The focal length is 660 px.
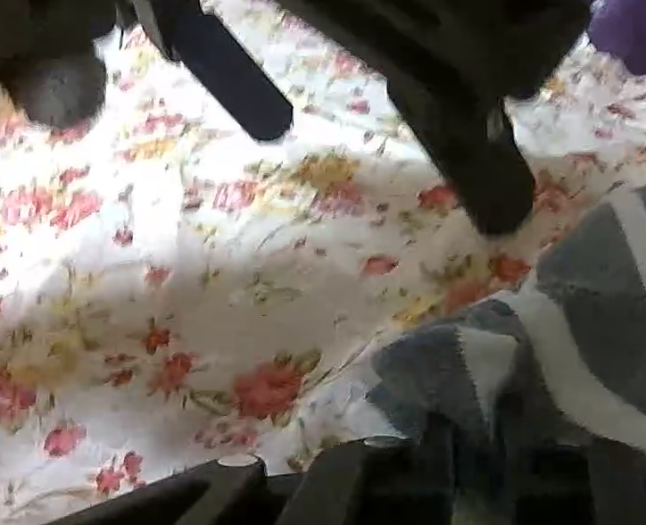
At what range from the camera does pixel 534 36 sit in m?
0.09

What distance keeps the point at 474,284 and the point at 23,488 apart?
157 millimetres

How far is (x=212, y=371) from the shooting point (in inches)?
7.91

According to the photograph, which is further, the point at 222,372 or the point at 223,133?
the point at 223,133

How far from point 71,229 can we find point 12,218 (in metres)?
0.03

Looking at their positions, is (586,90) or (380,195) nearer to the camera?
(380,195)

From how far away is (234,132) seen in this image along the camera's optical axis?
1.058 ft

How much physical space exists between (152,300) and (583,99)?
0.33m

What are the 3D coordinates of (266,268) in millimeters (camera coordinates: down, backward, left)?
(2, -238, 20)

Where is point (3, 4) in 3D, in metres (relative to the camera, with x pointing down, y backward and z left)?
(-0.041, -0.096, 0.055)

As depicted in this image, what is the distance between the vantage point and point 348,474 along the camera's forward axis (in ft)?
0.29

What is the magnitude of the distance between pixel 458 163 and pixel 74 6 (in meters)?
0.08

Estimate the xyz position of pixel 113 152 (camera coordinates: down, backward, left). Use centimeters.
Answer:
(-5.2, -31.2, 10.3)

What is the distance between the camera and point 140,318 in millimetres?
222

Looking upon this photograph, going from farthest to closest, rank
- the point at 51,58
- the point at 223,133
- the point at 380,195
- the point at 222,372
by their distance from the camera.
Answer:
the point at 223,133 > the point at 380,195 > the point at 222,372 > the point at 51,58

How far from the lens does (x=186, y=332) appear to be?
215 mm

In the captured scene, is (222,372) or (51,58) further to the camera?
(222,372)

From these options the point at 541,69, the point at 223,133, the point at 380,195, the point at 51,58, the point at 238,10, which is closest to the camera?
the point at 541,69

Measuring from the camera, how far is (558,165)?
301 millimetres

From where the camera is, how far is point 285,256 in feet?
0.79

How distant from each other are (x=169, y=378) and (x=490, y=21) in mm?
150

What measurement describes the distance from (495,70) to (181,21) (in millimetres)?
121

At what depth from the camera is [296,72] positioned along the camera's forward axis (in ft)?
1.27
